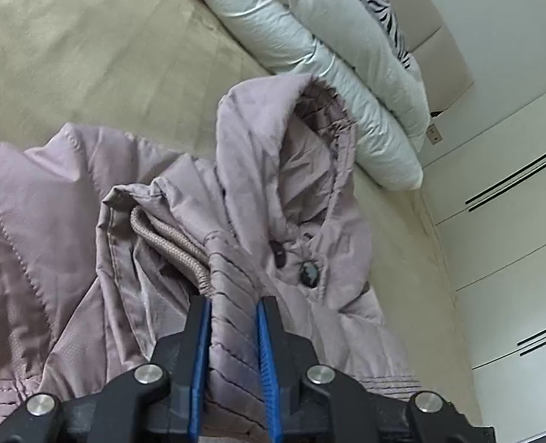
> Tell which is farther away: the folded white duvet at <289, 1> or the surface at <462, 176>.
The surface at <462, 176>
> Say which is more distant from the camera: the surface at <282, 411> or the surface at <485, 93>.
The surface at <485, 93>
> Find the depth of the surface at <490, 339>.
Approximately 155.0 centimetres
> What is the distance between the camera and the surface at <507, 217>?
Approximately 175.2 centimetres
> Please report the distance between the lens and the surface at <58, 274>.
Approximately 15.5 centimetres
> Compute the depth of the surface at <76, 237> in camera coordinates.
Approximately 17.0 centimetres
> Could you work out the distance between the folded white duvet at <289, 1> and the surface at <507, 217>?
Approximately 180.8 centimetres
